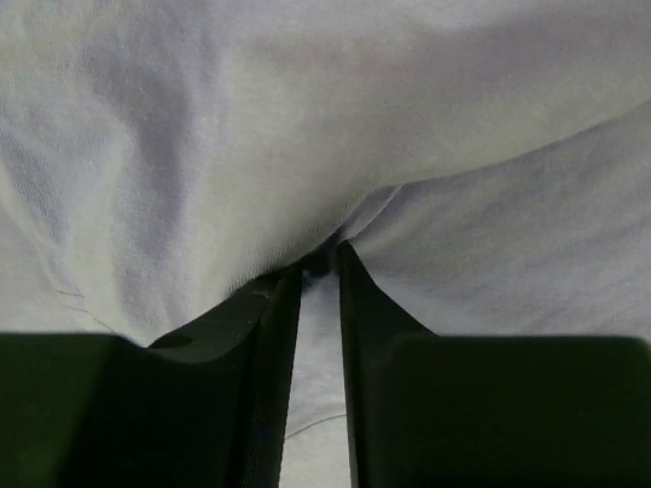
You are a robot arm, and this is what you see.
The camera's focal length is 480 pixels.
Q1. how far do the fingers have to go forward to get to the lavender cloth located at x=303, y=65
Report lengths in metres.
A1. 0.029 metres

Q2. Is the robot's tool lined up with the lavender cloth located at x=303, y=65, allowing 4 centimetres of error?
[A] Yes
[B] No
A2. [B]

